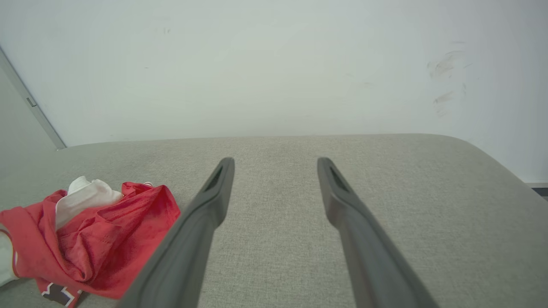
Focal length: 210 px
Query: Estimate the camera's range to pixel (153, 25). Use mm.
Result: around 568mm
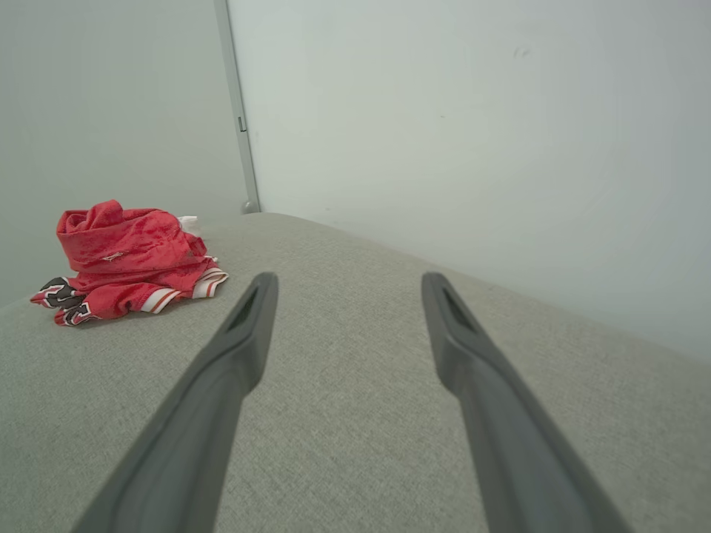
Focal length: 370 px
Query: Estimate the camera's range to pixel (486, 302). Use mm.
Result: around 409mm
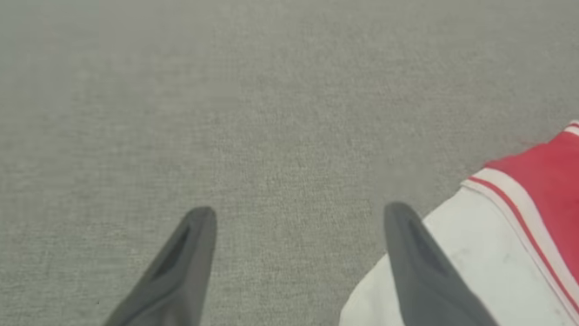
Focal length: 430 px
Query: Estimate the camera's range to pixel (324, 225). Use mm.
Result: around 223mm
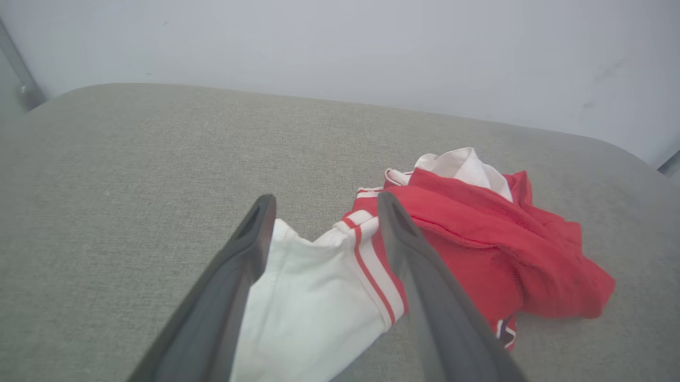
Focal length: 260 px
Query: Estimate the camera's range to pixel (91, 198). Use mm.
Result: around 217mm
